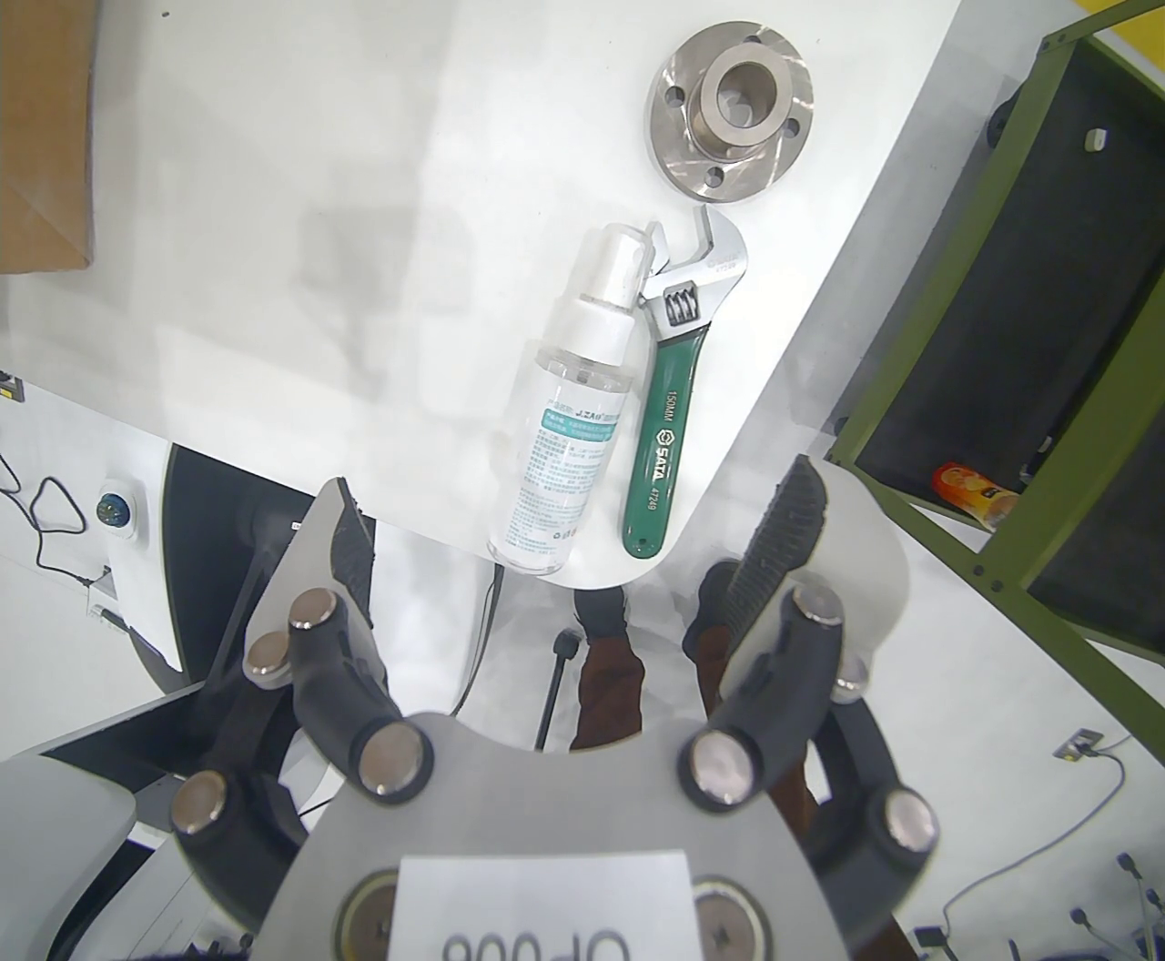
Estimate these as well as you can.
Q: Would a 0.03 meters slot accommodate the round metal flange at (x=754, y=78) widthwise?
A: Yes
B: No
A: B
Q: Let me know the depth of the green-handled wrench at (x=681, y=298).
A: 0.296 meters
B: 0.096 meters
C: 0.522 meters
D: 0.168 meters
A: D
Q: What's the camera depth reading for the round metal flange at (x=754, y=78)?
A: 0.131 meters
B: 0.031 meters
C: 0.064 meters
A: A
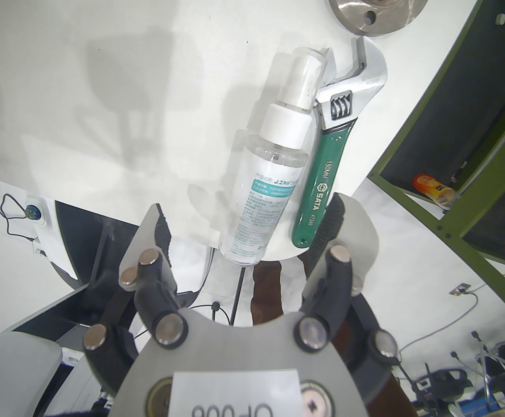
Q: Would a 0.01 meters slot accommodate the white cap at (x=285, y=126) widthwise?
A: No
B: Yes
A: A
Q: Let me know the depth of the white cap at (x=285, y=126).
A: 0.048 meters
B: 0.023 meters
C: 0.101 meters
A: C
Q: What's the camera depth reading for the spray bottle at (x=272, y=162)?
A: 0.211 meters
B: 0.105 meters
C: 0.052 meters
D: 0.426 meters
A: B
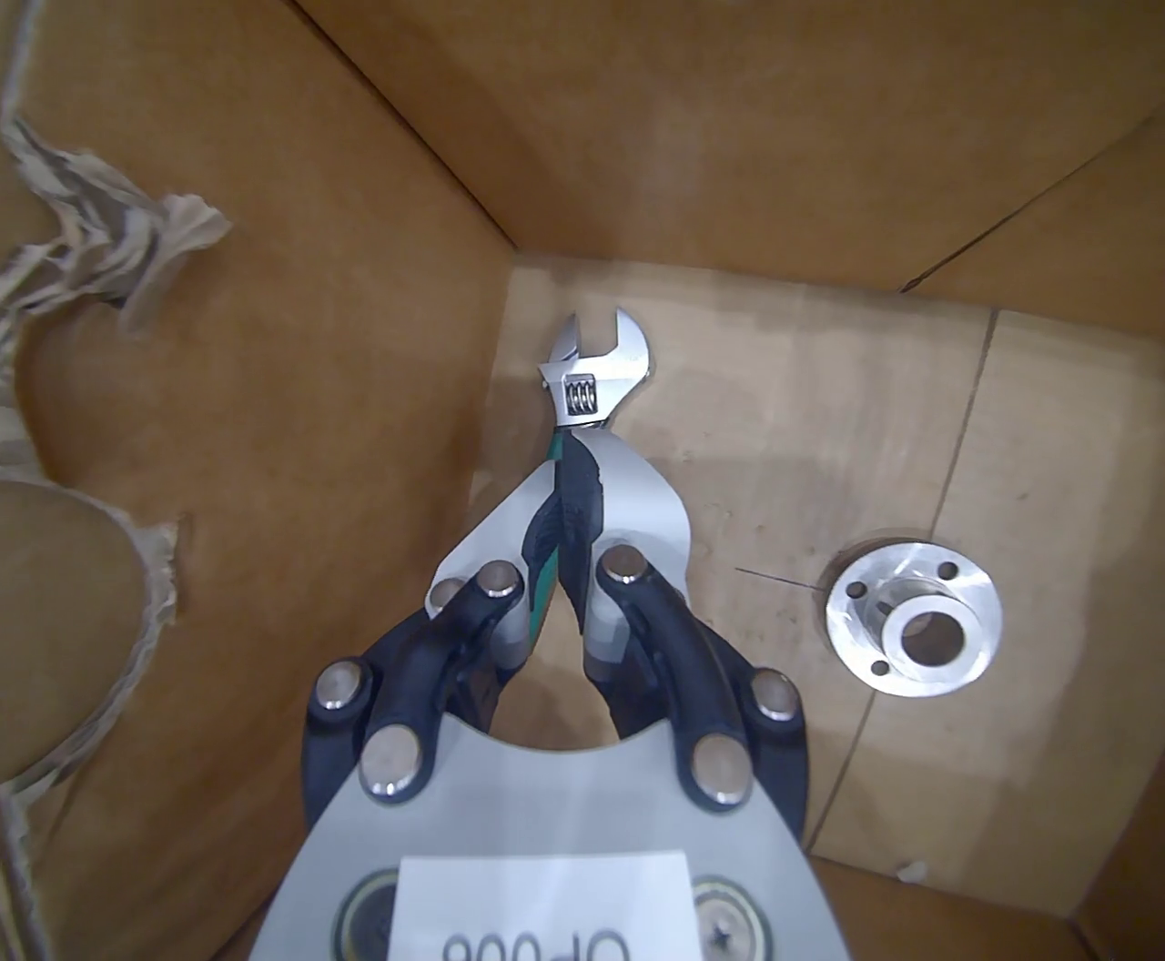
Q: Let me know the depth of the round metal flange at (x=912, y=615).
A: 0.129 meters
B: 0.073 meters
A: A
